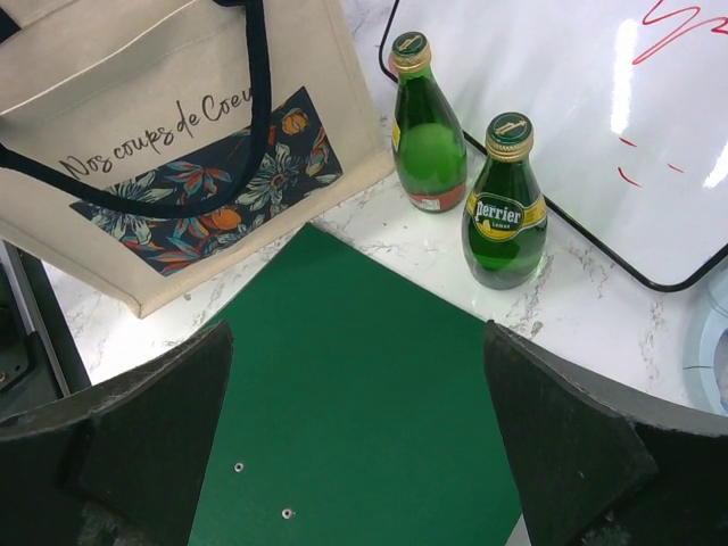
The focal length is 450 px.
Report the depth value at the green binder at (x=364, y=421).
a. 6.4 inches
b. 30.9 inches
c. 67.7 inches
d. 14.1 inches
d

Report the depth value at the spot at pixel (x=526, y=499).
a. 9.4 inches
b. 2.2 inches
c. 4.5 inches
c

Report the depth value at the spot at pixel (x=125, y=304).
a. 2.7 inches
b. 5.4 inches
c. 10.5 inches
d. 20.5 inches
d

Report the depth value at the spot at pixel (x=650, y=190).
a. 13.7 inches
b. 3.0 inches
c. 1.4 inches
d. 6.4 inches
a

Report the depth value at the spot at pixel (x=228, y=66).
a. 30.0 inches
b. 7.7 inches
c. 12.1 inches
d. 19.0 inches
c

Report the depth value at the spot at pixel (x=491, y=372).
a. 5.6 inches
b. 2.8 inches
a

